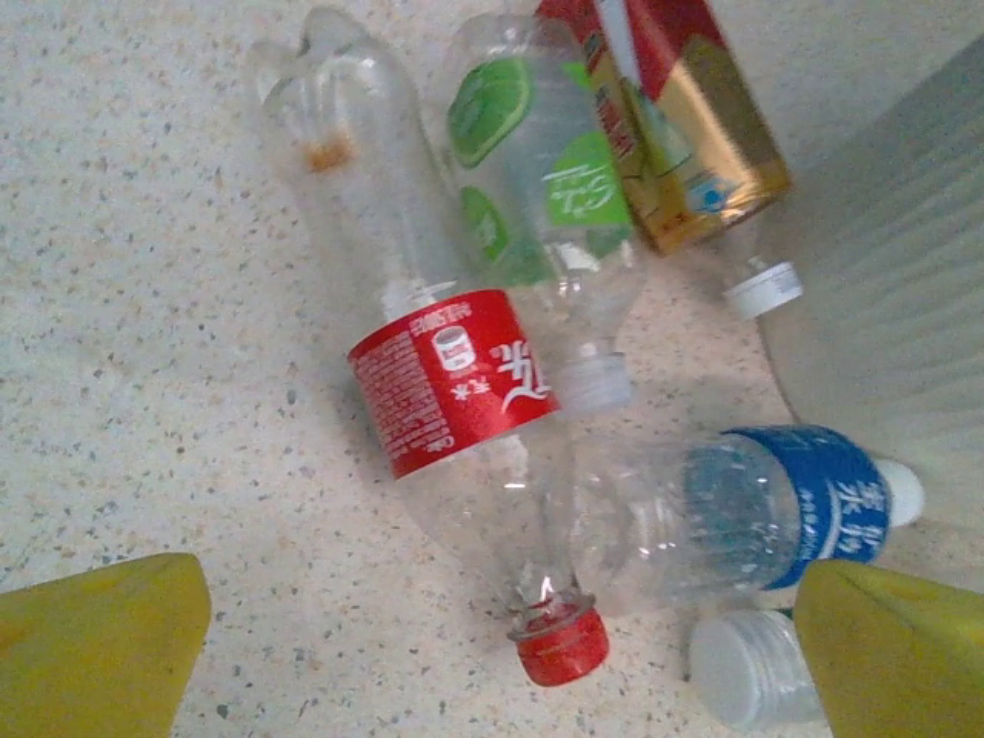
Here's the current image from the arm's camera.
**Turn the picture upside down. Is the white cap located at [907, 491] now to the right or left of the bottle located at [458, 400]?**
Left

**A person faces the camera. To push the white cap located at [907, 491] toward the bottle located at [458, 400], which way should they slide it, their left or right?**
Right

